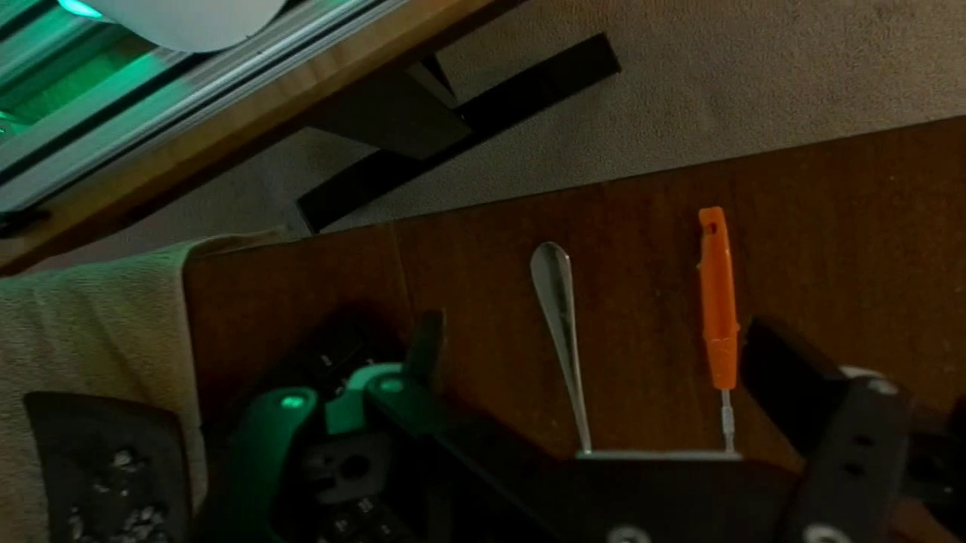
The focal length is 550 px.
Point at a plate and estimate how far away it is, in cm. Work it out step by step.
Location: (106, 412)
Endpoints: (41, 467), (187, 467)
Apparent size = 187 - 41 = 146 px
Physical size ≈ 9.6 cm
Depth = focal length * physical size / apparent size = 550 * 9.6 / 146 = 36.2 cm
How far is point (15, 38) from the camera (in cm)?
35.7
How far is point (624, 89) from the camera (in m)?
1.043
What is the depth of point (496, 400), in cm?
34.9
